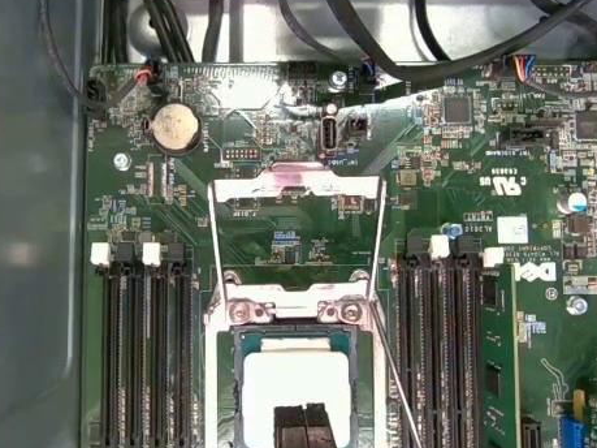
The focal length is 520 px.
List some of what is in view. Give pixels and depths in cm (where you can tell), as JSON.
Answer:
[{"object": "cpu cover", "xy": [295, 177]}, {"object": "locking lever", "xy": [399, 387], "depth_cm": 21.6}]

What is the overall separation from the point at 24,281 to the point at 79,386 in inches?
2.57

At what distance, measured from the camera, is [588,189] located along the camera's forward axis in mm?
229

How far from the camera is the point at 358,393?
217 millimetres

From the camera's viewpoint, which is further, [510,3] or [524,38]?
[510,3]

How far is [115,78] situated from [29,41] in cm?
5.1

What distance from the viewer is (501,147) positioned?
22.8cm

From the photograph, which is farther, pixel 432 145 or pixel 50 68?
pixel 432 145

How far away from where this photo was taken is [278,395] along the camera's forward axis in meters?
0.21

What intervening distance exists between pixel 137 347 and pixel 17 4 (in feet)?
0.44

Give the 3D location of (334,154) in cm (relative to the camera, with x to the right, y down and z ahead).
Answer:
(1.6, -3.0, 22.4)

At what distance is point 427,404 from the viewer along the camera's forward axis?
0.713 feet

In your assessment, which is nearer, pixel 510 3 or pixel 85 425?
pixel 85 425

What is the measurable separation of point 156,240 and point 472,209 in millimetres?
137

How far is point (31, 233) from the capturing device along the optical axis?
17.6cm

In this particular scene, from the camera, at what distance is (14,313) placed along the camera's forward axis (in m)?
0.17

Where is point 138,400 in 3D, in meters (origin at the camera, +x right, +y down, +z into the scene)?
(-0.066, 0.073, 0.210)

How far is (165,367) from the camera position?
0.21 meters
